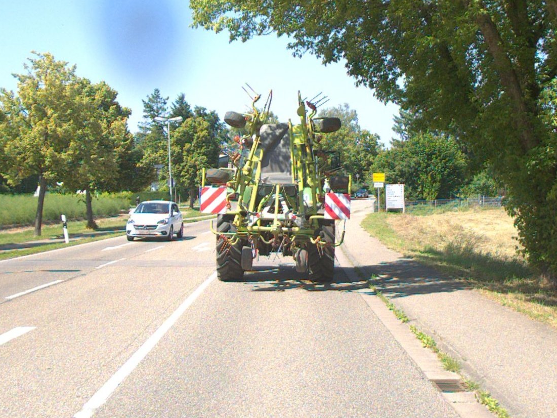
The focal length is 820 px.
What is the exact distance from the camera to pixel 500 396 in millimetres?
6457

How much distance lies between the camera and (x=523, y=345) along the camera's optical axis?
835 cm

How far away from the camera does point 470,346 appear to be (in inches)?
335

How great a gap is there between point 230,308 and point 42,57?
32.6 m

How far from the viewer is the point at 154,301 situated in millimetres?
12717

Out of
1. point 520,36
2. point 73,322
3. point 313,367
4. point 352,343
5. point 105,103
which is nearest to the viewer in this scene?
point 313,367

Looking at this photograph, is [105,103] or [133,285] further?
[105,103]

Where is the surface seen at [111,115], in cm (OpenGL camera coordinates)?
(-1032, 554, -5057)

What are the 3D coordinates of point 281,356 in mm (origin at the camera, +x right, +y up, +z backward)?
(24, -1418, -8272)

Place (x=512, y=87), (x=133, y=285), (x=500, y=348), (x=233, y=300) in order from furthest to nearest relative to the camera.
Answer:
(x=133, y=285) > (x=512, y=87) > (x=233, y=300) > (x=500, y=348)

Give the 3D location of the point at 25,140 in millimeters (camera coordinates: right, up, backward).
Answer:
(-12501, 3200, -40536)

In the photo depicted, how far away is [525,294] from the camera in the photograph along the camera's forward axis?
13.3 meters

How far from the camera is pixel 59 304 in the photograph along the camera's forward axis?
12418 millimetres

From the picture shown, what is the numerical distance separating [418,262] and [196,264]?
210 inches

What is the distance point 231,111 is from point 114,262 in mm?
7984

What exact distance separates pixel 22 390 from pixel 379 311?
6150 millimetres

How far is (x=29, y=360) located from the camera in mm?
8072

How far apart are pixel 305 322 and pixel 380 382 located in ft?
11.7

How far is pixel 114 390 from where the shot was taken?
268 inches

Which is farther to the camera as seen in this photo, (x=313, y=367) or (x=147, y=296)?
(x=147, y=296)

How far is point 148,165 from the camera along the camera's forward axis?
166 feet

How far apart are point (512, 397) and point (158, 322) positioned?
535 centimetres

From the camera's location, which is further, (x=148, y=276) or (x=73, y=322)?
(x=148, y=276)
